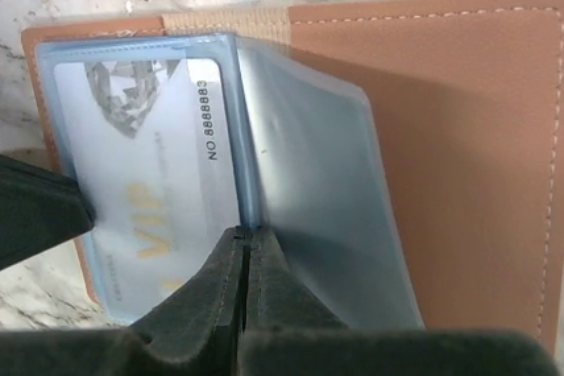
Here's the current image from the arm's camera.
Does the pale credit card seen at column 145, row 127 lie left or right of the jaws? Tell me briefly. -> Confirmed: left.
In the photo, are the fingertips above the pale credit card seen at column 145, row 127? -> No.
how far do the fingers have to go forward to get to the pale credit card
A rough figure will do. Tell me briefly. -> Around 25 millimetres forward.
